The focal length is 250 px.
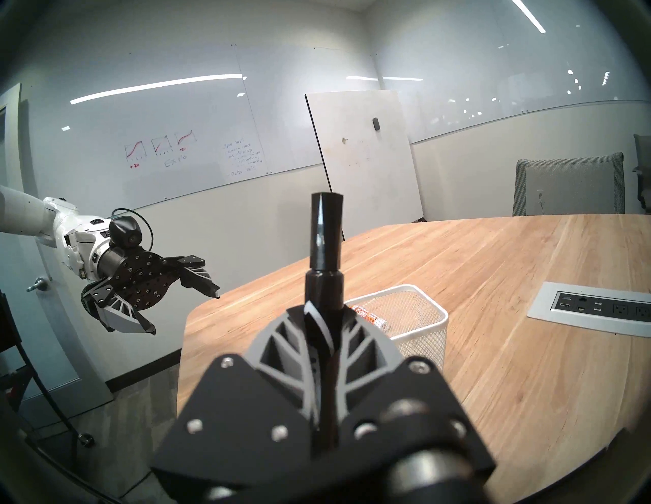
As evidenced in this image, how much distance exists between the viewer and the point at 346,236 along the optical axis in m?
2.360

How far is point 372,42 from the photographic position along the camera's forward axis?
2.721 m

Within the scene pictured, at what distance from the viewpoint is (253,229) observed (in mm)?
2102

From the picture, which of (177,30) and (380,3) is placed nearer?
(177,30)

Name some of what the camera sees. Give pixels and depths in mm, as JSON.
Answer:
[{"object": "marker", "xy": [325, 229], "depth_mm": 103}]

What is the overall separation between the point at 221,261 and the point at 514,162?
2.731 meters

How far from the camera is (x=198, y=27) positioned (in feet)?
5.627

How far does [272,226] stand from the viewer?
86.20 inches

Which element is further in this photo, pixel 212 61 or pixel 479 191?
pixel 479 191

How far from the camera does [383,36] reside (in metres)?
2.573

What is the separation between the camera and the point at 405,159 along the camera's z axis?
2.724 m

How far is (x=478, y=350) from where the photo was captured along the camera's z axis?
299mm

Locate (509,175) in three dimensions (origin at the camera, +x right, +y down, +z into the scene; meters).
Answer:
(1.755, -0.643, 2.096)

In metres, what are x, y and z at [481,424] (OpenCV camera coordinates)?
(0.156, 0.177, 0.203)

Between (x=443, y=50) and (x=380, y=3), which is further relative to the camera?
(x=380, y=3)

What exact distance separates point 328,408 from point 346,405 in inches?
1.71

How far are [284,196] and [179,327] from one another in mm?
1412

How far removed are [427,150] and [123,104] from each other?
2.884 m
